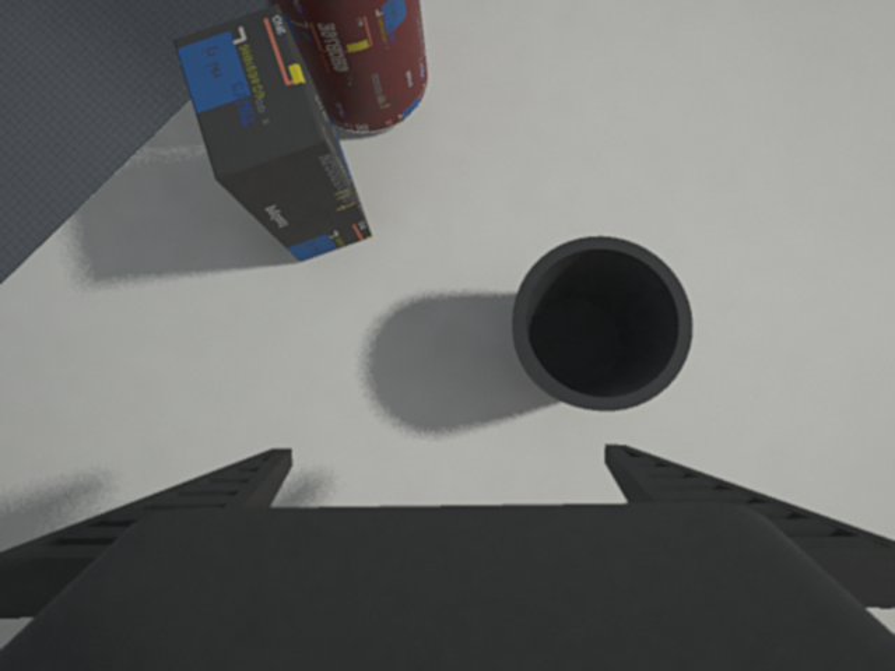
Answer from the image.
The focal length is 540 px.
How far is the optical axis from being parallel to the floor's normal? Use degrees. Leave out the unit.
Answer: 10
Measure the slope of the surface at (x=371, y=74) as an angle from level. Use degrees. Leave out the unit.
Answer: 90
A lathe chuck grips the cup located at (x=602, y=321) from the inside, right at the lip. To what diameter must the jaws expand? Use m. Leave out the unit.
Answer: 0.048
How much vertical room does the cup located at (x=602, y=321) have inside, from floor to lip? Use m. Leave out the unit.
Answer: 0.044
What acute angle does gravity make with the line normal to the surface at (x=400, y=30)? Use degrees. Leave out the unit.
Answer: 90
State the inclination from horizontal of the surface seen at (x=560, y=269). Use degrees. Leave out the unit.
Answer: 84
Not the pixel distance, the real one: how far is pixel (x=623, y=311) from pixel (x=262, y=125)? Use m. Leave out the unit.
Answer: 0.139
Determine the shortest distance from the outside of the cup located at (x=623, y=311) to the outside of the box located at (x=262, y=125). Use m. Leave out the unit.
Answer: 0.067
